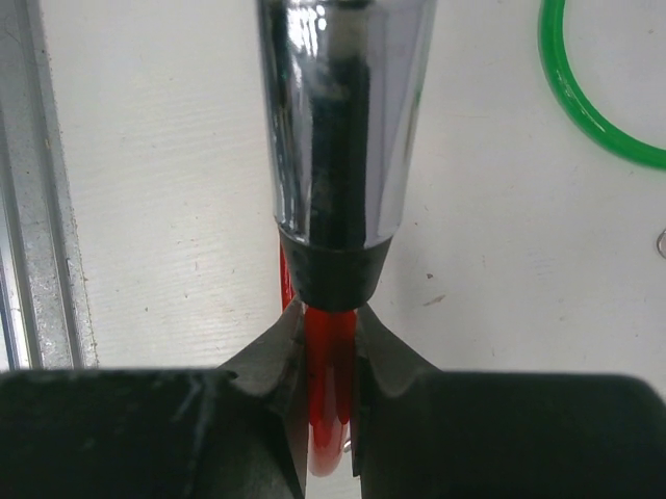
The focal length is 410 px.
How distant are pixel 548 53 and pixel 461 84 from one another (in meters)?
0.056

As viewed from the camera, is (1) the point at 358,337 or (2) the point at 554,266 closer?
(1) the point at 358,337

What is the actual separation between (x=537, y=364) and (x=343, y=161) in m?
0.256

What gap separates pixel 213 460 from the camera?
0.037 m

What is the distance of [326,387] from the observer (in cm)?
10.8

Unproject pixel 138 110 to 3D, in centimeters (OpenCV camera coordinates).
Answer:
(-13.2, -9.6, 27.1)

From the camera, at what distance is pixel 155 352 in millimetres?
273

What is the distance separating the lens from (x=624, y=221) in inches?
10.22

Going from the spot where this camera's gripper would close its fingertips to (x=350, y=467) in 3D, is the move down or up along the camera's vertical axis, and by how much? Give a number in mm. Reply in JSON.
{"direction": "down", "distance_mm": 126}

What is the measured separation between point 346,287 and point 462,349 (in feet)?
0.682

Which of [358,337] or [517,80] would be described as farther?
[517,80]

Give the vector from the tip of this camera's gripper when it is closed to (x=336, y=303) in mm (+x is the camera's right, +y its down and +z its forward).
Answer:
(2, -7, -64)

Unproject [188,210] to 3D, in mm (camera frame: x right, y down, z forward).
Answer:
(-97, -28, 270)

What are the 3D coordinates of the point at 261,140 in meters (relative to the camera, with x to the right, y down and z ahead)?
(-0.048, -0.074, 0.268)

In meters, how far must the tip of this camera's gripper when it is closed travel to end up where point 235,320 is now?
0.140

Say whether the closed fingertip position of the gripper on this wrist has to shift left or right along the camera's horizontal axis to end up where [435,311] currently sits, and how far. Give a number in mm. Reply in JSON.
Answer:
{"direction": "right", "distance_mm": 68}

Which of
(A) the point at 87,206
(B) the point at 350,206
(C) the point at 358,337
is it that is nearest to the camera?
(B) the point at 350,206

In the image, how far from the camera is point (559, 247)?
26.1 centimetres

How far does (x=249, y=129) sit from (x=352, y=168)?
225 millimetres

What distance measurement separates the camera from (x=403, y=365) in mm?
82

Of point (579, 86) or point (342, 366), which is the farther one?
point (579, 86)

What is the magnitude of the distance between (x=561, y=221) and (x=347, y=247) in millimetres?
238

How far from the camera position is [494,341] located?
0.264m

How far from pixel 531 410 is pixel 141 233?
0.925 feet

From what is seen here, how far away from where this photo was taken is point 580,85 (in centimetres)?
26.0

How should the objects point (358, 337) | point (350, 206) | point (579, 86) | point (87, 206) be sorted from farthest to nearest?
point (87, 206) > point (579, 86) > point (358, 337) > point (350, 206)

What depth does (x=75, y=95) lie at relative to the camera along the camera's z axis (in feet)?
0.894
